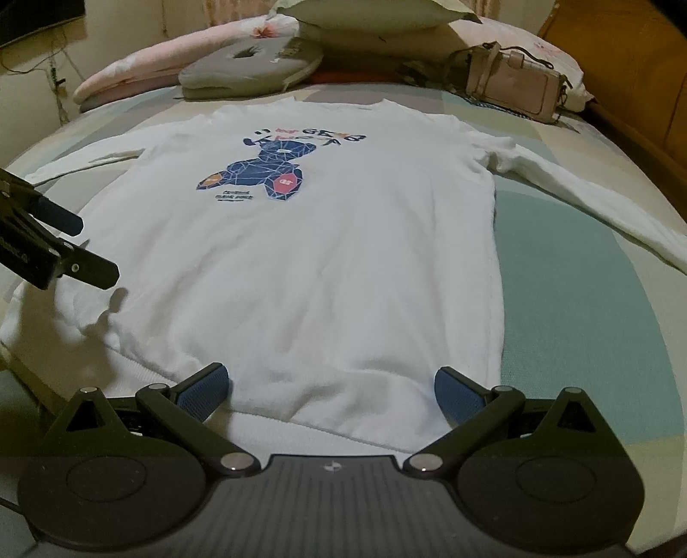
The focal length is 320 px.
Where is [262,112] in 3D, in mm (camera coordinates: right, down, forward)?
(-111, -287, 440)

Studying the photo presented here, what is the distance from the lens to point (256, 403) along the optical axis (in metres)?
0.14

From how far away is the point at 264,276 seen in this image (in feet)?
0.62

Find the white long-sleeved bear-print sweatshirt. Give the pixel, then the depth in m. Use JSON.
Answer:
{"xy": [326, 266], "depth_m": 0.195}

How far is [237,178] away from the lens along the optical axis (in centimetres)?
27.8

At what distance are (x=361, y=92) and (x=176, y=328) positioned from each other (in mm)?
562

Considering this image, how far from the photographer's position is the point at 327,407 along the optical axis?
134 mm

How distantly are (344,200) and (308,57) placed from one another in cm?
56.3

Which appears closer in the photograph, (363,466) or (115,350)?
(363,466)

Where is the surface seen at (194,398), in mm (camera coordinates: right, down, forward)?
(-47, 36, 99)

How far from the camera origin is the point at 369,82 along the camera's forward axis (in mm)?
597

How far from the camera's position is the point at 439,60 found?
0.60 meters

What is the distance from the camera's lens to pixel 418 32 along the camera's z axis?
0.55 metres

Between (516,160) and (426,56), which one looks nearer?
(516,160)

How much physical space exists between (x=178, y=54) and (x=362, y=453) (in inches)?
44.97

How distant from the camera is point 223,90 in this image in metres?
0.54

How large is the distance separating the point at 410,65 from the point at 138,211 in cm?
64.0

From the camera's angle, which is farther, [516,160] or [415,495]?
[516,160]
